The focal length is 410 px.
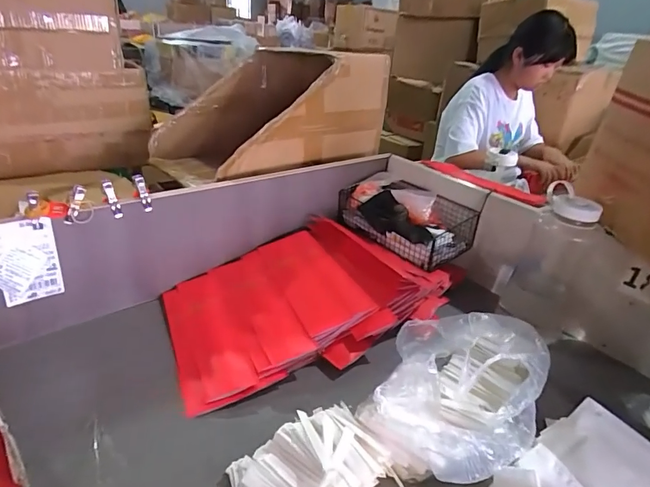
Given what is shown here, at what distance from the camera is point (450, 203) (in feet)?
2.937

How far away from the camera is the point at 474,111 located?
1.510m

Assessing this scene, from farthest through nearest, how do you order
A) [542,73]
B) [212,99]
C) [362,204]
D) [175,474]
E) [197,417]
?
[542,73] > [212,99] > [362,204] > [197,417] > [175,474]

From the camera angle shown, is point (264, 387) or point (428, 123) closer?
point (264, 387)

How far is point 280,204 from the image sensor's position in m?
0.861

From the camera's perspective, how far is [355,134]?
3.250ft

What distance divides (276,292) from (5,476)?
42.1 cm

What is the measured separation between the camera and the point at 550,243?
704 mm

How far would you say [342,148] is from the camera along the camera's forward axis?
3.256 ft

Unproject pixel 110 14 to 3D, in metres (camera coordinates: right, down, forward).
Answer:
(-0.587, -0.628, 1.095)

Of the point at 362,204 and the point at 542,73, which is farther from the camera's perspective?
the point at 542,73

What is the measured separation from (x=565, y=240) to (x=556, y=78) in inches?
53.05

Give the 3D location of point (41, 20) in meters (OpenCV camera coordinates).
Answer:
(-0.716, -0.563, 1.003)

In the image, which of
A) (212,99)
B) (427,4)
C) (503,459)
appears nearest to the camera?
(503,459)

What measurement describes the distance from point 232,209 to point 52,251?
30.8cm

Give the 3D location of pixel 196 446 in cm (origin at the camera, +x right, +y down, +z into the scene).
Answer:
(-16.2, 25.6, 50.8)

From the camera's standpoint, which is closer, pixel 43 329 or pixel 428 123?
pixel 43 329

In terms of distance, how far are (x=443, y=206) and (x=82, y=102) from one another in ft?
3.299

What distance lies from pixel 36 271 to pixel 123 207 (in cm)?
15.3

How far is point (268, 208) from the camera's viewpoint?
2.787 feet

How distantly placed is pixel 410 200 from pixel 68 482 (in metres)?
0.750

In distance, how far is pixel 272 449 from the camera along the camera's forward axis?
48.1cm

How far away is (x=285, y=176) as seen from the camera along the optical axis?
2.721ft
